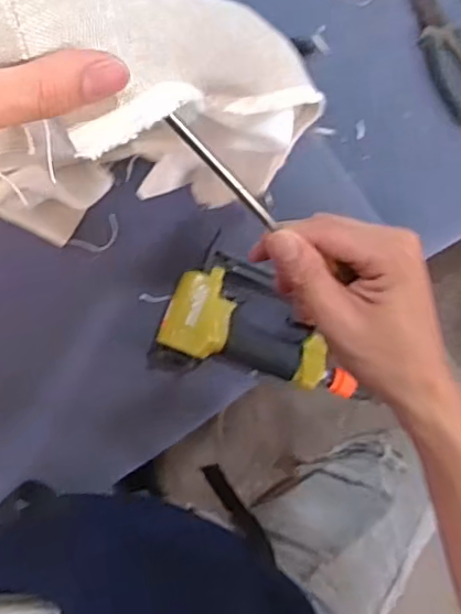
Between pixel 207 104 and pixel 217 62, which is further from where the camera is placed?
pixel 207 104

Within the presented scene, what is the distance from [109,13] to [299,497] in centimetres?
55.9

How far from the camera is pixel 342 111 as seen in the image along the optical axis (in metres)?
0.774

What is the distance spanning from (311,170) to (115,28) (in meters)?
0.545

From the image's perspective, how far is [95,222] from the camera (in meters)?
0.683

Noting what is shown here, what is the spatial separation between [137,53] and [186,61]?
63 millimetres

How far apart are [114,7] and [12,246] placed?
0.457 meters

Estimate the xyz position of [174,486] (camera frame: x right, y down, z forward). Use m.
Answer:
(-0.122, 0.375, 1.448)

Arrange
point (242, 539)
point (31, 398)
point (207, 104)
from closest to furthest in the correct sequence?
point (207, 104)
point (242, 539)
point (31, 398)

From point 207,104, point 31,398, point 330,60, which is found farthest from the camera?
point 330,60

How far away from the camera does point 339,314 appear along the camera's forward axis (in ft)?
1.184

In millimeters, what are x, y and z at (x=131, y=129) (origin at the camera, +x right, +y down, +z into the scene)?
(-38, -69, 247)

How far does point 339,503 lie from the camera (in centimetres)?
69.4

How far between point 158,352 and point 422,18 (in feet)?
1.721

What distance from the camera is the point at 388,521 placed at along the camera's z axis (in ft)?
2.323

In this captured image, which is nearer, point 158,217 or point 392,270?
point 392,270

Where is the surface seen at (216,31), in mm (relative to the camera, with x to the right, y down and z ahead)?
(-8, -161, 369)

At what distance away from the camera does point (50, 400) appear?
26.34 inches

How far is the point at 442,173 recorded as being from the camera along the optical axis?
2.673ft

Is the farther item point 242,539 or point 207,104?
point 242,539

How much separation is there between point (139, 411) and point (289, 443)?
0.797 m

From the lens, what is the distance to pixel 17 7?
0.209 metres

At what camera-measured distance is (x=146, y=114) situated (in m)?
0.250
